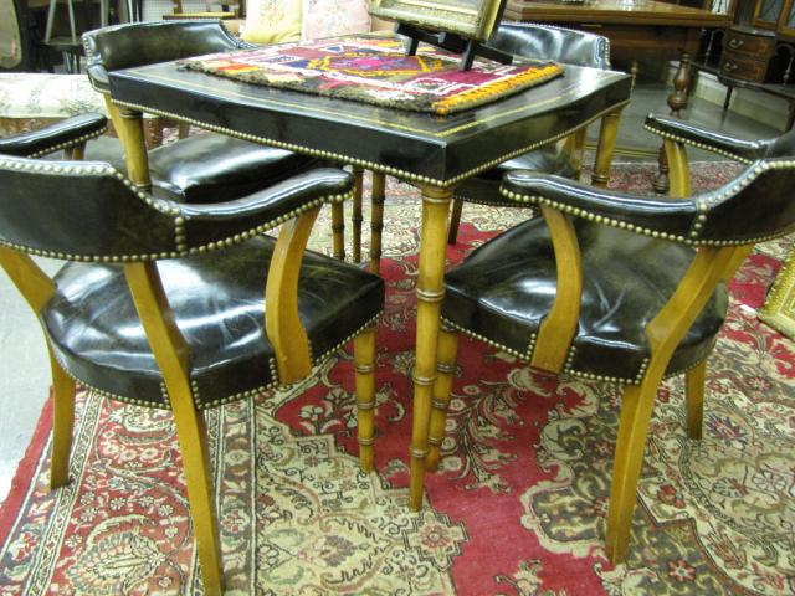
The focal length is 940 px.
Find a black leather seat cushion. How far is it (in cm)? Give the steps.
Pixel: (203, 319)
Edge pixels: (51, 339), (381, 297)
Span in pixels = √((381 - 51)² + (339 - 297)²) = 333 px
Real span ≈ 56.7 cm
Depth = focal length × real span / span in pixels = 940 × 56.7 / 333 = 160.1 cm
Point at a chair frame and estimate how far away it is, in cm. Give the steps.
Pixel: (657, 337)
Edge pixels: (609, 556), (683, 147)
Span in pixels = √((683 - 609)² + (556 - 147)²) = 416 px
Real span ≈ 72.3 cm
Depth = focal length × real span / span in pixels = 940 × 72.3 / 416 = 163.4 cm
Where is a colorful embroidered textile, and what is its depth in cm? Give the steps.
Pixel: (378, 73)
Edge pixels: (180, 62), (557, 73)
Span in pixels = √((557 - 180)² + (73 - 62)²) = 377 px
Real span ≈ 75.8 cm
Depth = focal length × real span / span in pixels = 940 × 75.8 / 377 = 189.0 cm
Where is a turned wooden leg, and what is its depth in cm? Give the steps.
Pixel: (426, 330)
Edge pixels: (414, 509), (436, 186)
Span in pixels = √((436 - 414)² + (509 - 186)²) = 324 px
Real span ≈ 57.3 cm
Depth = focal length × real span / span in pixels = 940 × 57.3 / 324 = 166.2 cm
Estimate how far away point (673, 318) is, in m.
1.564
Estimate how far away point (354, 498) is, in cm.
190.1
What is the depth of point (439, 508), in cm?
188.6
